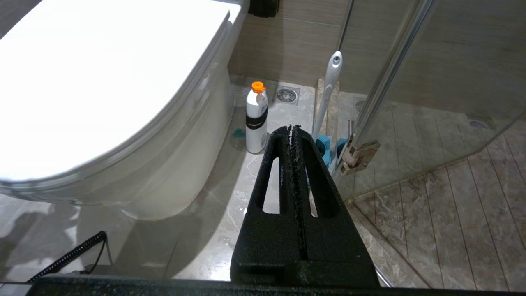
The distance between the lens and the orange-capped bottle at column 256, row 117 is twenty-nine inches.
